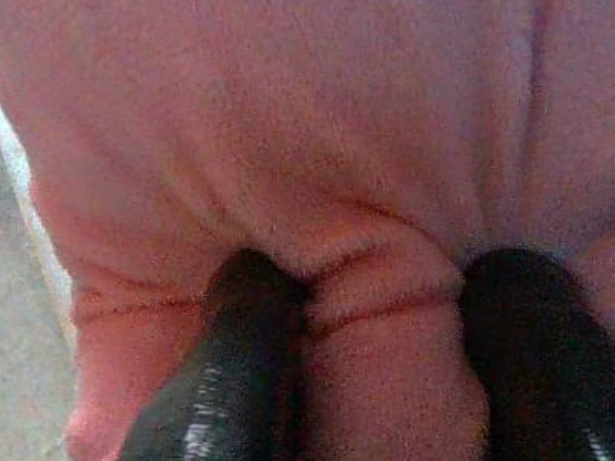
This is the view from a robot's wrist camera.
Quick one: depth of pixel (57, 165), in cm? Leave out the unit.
9.9
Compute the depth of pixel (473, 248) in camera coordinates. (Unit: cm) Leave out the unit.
8.8
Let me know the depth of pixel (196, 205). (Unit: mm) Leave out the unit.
89
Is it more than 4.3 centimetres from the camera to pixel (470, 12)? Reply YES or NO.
YES
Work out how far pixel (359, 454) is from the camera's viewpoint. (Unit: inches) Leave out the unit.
2.8
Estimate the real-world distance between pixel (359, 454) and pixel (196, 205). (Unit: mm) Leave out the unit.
41
